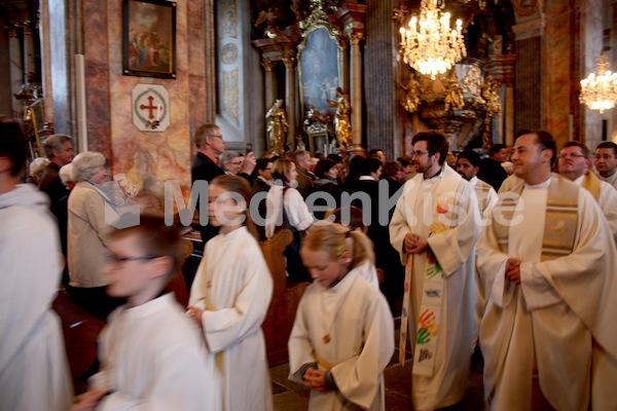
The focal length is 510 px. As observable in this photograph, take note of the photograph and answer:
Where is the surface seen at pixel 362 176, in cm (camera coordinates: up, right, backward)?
(35, 65, -620)

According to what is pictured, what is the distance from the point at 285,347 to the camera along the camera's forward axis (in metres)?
4.91

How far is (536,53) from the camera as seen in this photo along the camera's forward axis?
49.2 feet

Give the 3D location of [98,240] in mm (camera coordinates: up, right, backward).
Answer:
(-282, -1671, -4078)

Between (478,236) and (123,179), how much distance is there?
4432mm

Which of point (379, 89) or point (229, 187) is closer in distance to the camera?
point (229, 187)

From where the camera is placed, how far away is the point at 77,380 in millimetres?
3570

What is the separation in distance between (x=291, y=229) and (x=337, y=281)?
3.03 meters

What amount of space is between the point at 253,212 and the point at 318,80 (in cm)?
1105

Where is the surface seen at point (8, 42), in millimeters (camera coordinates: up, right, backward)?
(5498, -10111, -17312)

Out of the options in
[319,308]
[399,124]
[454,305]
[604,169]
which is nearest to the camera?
[319,308]

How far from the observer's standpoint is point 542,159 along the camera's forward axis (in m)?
3.26

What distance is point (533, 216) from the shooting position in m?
3.29

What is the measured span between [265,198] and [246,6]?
12.9 metres

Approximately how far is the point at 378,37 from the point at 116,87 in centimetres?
822

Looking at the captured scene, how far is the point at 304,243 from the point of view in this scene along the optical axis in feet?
8.21

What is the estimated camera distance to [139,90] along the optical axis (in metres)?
6.61

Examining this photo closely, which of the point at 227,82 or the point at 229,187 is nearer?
the point at 229,187

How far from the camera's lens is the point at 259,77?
16.7 meters

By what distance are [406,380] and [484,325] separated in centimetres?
121

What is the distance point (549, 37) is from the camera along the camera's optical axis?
14812 millimetres

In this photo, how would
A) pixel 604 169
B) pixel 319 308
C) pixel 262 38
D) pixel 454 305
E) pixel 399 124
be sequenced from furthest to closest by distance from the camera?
1. pixel 262 38
2. pixel 399 124
3. pixel 604 169
4. pixel 454 305
5. pixel 319 308

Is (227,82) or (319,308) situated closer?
(319,308)
